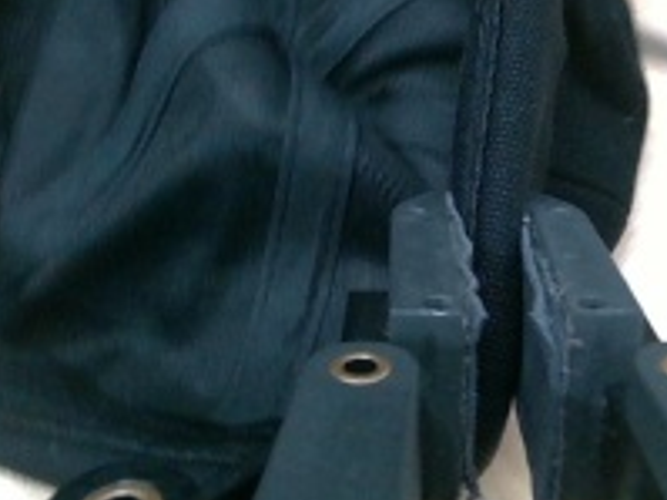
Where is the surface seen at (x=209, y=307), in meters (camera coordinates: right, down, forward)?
(-0.023, 0.011, 0.144)

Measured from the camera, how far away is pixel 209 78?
0.466 ft

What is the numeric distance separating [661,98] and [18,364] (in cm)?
14.8

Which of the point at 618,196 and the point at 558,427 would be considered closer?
the point at 558,427

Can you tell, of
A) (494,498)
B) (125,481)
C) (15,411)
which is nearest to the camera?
(125,481)

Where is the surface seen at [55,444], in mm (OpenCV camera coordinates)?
(-50, 35, 141)

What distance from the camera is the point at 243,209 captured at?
139 millimetres

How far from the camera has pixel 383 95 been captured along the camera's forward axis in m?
0.160

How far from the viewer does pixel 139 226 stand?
0.143 metres

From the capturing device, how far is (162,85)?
15.4 centimetres

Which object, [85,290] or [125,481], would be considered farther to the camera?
[85,290]

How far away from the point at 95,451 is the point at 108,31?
93 millimetres

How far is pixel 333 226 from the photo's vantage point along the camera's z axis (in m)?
0.137

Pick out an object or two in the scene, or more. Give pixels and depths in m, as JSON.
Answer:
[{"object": "cap", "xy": [125, 139], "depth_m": 0.158}]

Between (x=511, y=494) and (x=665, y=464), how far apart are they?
0.072 m

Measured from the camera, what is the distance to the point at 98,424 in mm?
142

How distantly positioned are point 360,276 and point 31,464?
69 mm

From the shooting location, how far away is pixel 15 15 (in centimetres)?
18.7
